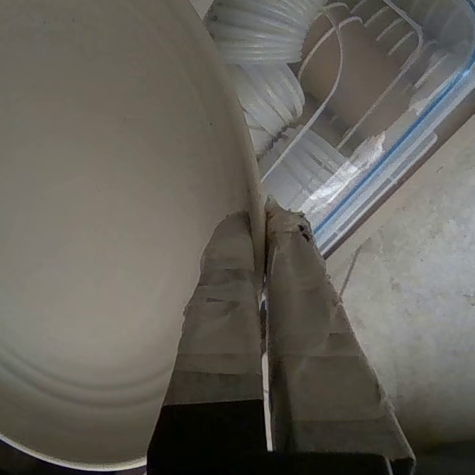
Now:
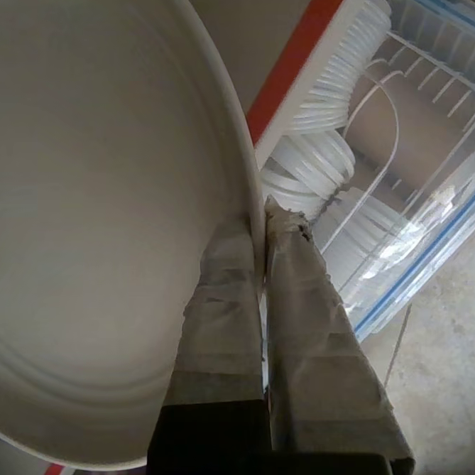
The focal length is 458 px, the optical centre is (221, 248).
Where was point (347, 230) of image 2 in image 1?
[286, 162]
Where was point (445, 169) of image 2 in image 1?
[381, 107]
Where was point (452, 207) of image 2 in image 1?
[383, 148]
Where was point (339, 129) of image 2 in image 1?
[290, 65]
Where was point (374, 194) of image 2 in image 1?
[312, 128]
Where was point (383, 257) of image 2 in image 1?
[320, 195]
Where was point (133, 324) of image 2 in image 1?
[46, 198]
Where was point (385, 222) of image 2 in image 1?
[321, 155]
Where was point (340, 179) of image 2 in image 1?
[288, 116]
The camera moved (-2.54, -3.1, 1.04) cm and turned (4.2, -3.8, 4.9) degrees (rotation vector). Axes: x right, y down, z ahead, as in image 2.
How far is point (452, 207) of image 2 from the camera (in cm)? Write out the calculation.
In image 1: (383, 148)
Lens distortion: small
Corrected for the turn = (383, 148) rotated by (-4.2, 3.8, -4.9) degrees = (407, 166)
Disparity in x = 407 - 452 = -45 px
Pixels from centre = 407 - 221 = 186 px
Depth = (focal length * move right - pixels from centre * move ahead) / disparity = (458 * (-2.54) - 186 * 1.04) / (-45) = (-1163.32 - 193.44) / (-45) = -1356.76 / (-45) = 30.2 cm
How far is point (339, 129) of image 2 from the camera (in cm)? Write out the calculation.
In image 1: (290, 65)
Lens distortion: small
Corrected for the turn = (290, 65) rotated by (-4.2, 3.8, -4.9) degrees = (305, 95)
Disparity in x = 305 - 339 = -34 px
Pixels from centre = 305 - 221 = 84 px
Depth = (focal length * move right - pixels from centre * move ahead) / disparity = (458 * (-2.54) - 84 * 1.04) / (-34) = (-1163.32 - 87.36) / (-34) = -1250.68 / (-34) = 36.8 cm
